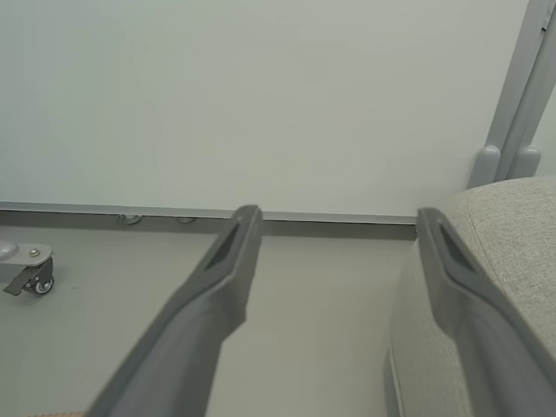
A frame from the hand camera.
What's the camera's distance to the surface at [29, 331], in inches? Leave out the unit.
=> 25.9
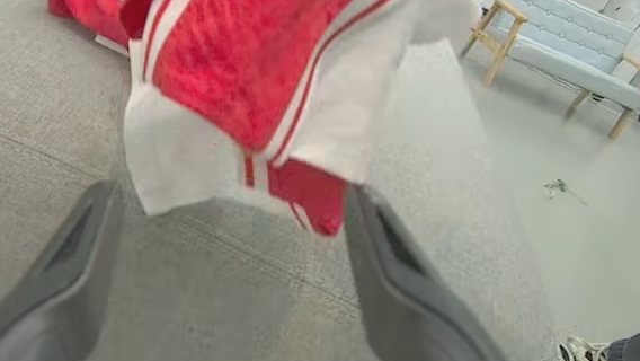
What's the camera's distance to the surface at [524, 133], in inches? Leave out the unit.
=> 88.0
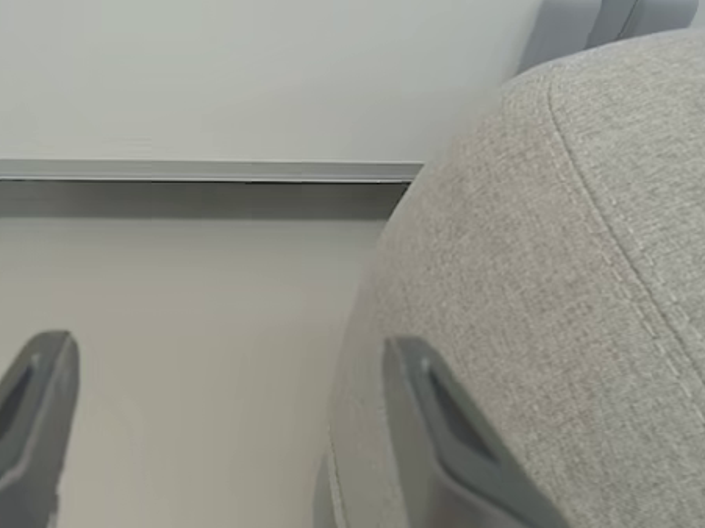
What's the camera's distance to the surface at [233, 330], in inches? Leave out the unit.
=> 23.4
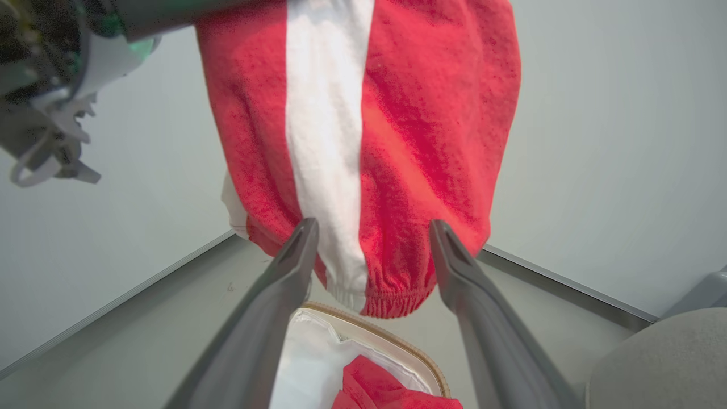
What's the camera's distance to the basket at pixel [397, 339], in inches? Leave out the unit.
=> 16.1
